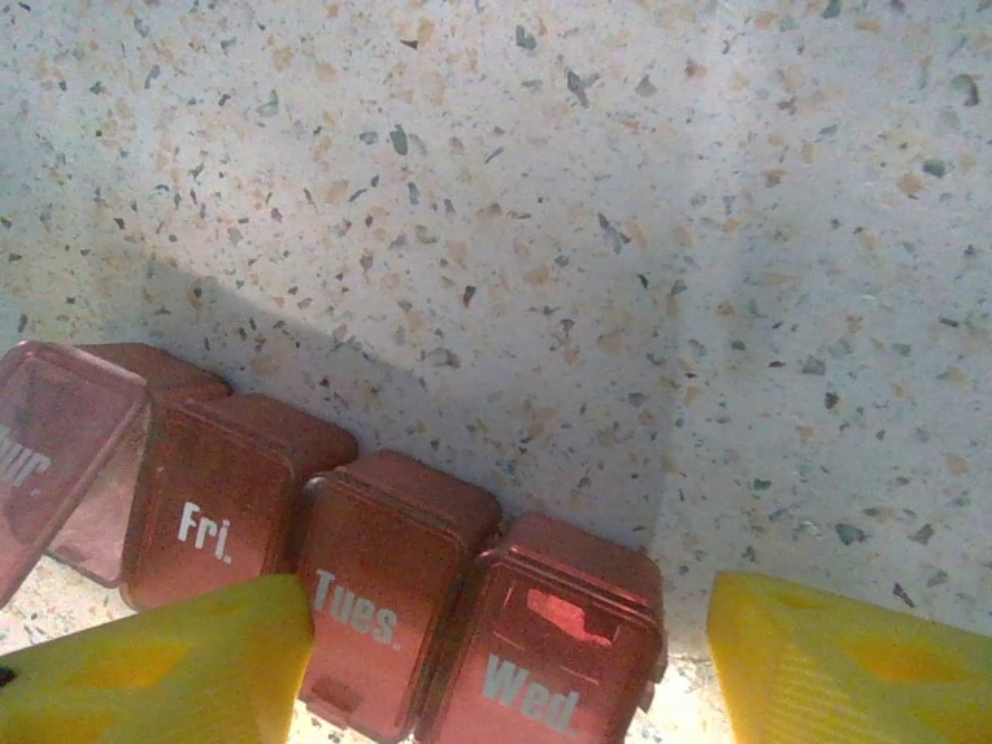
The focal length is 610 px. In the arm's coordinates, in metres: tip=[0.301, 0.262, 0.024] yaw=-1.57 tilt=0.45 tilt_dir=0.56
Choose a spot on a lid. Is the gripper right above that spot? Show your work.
Lid: pixel (70, 403)
Going straight down, the gripper lands at: (507, 603)
Offset right in the image ≈ -0.070 m
Offset up in the image ≈ 0.031 m
Image right, in the arm's axes = (cos(yaw), sin(yaw)) = (cos(-1.57), sin(-1.57)) = (0.001, -1.000)
Image up, in the arm's axes = (-sin(yaw), cos(yaw)) = (1.000, 0.001)
Move = offset right · image right + offset up · image up = -0.070 · (0.001, -1.000) + 0.031 · (1.000, 0.001) = (0.031, 0.070) m
Target = tip + move = (0.301, 0.262) + (0.031, 0.070) = (0.332, 0.332) m
Distance to move = √(0.031² + 0.070²) = 0.077 m
Lined up (within 0.02 m)? 0.077 ≥ 0.02, so no
